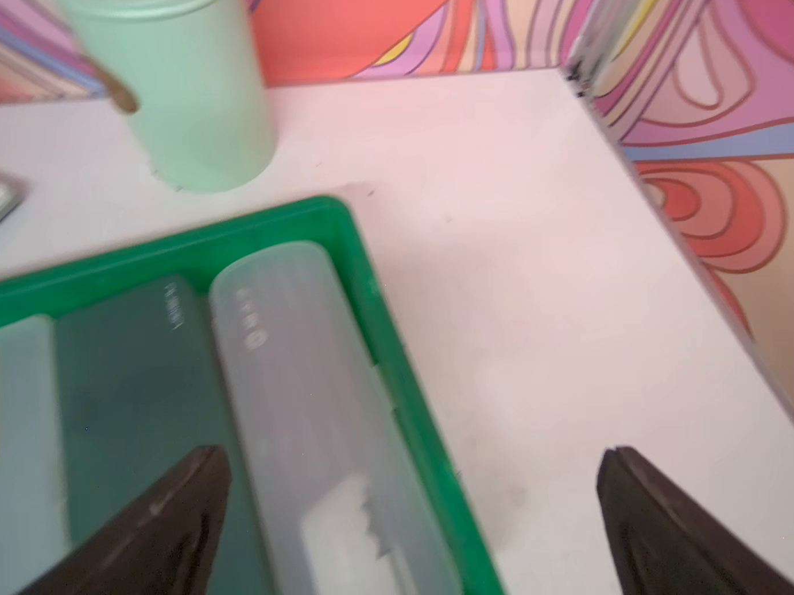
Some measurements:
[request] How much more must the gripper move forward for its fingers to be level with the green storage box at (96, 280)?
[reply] Approximately 13.8 cm.
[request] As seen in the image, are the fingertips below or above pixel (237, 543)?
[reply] In the image, the fingertips are above pixel (237, 543).
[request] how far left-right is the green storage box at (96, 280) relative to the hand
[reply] Should be 20.2 cm left.
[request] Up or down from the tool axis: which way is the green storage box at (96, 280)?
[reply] It's down in the gripper's frame.
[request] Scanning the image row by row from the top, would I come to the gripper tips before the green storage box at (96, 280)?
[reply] No.
